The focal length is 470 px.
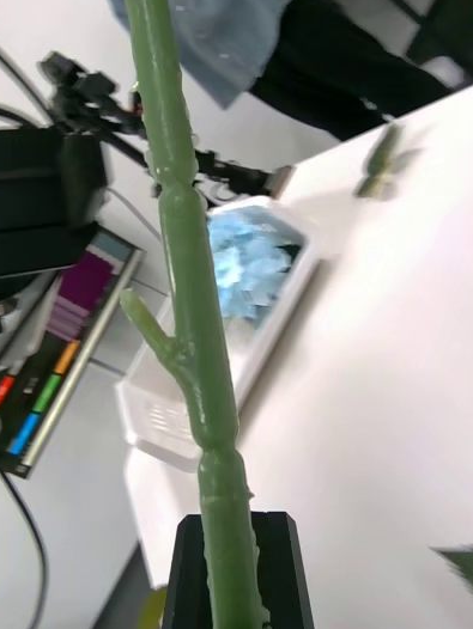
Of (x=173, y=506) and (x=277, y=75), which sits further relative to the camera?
(x=277, y=75)

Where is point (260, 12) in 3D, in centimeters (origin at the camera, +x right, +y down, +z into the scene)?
(6.7, -85.1, 127.7)

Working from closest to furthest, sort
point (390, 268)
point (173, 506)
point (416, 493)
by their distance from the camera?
point (416, 493) < point (390, 268) < point (173, 506)

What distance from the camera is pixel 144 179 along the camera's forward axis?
225.7cm

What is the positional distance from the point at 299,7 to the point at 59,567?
270.5 centimetres

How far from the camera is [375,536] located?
36.0 cm

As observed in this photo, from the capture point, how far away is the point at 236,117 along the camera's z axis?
2385mm

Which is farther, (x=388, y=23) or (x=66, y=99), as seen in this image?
(x=388, y=23)

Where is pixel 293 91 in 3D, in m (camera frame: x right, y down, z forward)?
(0.185, -0.720, 1.483)

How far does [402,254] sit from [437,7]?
8.612 feet

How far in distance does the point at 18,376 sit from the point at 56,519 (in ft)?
3.229

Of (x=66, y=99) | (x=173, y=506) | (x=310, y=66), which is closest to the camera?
(x=173, y=506)

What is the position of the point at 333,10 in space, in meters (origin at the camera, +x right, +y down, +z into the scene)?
(0.277, -0.872, 1.301)

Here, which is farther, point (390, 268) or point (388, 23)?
point (388, 23)

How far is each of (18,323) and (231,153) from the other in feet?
7.383

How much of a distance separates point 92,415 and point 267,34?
187.6cm

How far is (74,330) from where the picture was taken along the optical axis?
1998 millimetres

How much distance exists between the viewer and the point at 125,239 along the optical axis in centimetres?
223.9

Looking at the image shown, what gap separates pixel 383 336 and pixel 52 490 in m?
2.352

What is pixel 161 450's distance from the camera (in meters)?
0.602

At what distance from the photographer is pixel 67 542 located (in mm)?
2453

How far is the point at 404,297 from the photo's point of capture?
46.1cm

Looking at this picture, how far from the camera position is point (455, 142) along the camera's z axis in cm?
50.6
